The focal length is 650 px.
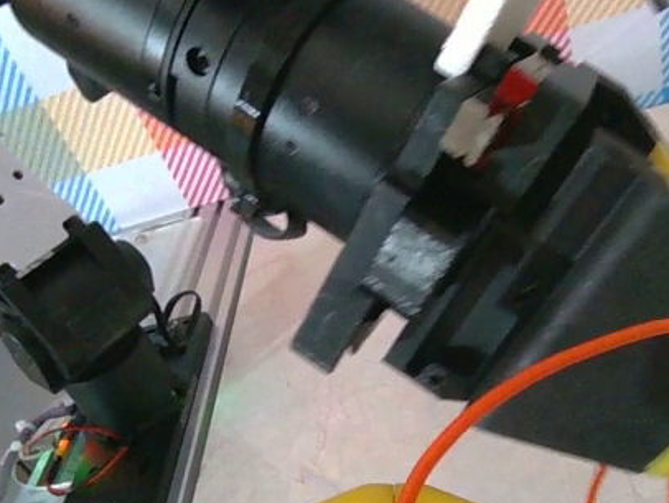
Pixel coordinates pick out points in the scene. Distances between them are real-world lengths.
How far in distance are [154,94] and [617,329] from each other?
107mm

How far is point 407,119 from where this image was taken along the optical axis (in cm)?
12.6

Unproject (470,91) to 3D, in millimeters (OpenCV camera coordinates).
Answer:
(23, -27, 107)

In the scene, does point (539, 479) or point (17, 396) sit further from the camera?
point (17, 396)

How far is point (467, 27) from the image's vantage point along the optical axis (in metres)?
0.117

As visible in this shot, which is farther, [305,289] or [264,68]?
[305,289]

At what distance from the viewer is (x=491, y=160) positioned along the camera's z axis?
0.112 metres

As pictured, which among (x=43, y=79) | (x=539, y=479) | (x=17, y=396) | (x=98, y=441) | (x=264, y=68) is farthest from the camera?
(x=43, y=79)

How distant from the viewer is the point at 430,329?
12.6cm

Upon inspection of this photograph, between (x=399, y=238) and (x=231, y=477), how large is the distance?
0.328m

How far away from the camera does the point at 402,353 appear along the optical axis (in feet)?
0.429

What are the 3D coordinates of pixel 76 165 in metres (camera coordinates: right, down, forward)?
(-0.274, -0.091, 0.717)

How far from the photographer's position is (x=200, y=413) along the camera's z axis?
45.3 centimetres

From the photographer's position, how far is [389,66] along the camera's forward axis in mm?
129

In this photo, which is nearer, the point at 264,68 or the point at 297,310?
the point at 264,68

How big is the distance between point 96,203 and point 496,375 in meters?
0.688

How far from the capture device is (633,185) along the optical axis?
0.354ft

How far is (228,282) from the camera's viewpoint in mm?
585

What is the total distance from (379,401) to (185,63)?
305mm

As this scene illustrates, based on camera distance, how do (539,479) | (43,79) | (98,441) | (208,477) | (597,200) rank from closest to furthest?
(597,200)
(539,479)
(208,477)
(98,441)
(43,79)

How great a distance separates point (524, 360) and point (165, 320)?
1.423ft

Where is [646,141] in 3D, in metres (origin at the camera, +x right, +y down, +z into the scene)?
(0.069, -0.025, 0.140)

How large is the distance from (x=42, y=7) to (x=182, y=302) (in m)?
0.414
